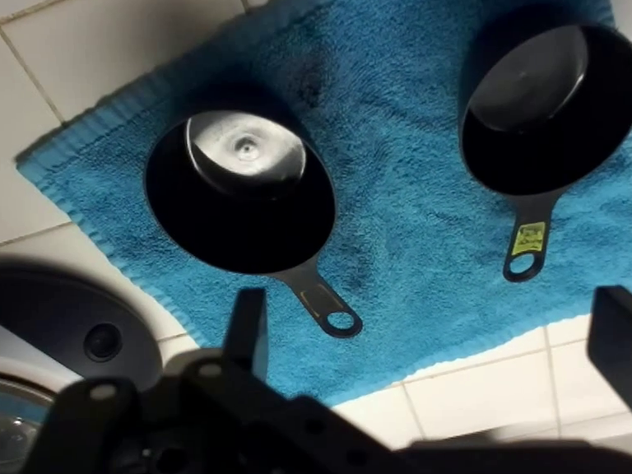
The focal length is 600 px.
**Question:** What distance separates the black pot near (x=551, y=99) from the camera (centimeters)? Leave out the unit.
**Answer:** 30.6

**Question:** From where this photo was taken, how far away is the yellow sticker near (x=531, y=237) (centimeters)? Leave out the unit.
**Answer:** 33.1

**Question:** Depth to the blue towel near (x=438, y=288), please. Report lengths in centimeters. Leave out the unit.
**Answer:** 39.0

